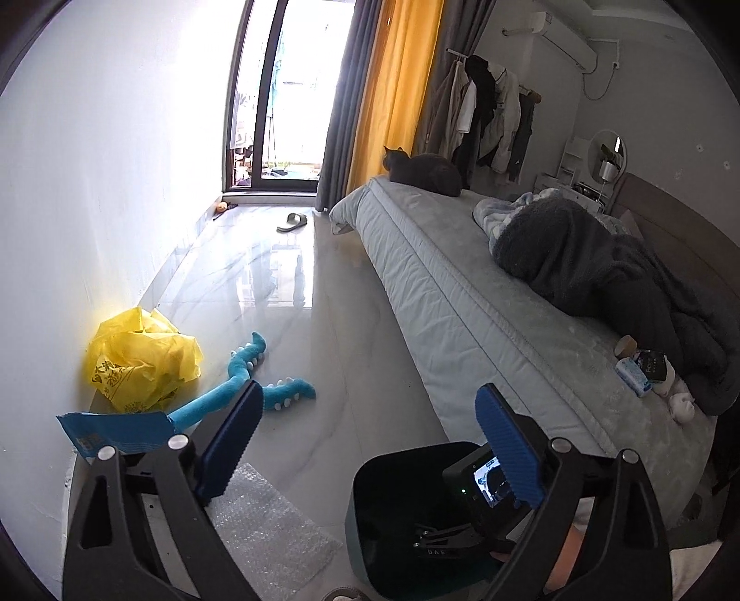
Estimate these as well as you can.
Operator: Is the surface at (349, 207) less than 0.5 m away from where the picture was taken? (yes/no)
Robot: no
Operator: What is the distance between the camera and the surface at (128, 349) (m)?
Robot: 0.519 m
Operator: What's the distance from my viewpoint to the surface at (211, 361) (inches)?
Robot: 29.6 in
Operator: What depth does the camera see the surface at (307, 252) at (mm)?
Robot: 1389 mm
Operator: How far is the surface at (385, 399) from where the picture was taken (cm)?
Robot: 76.4 cm
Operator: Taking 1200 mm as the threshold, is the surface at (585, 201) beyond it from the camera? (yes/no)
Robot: yes
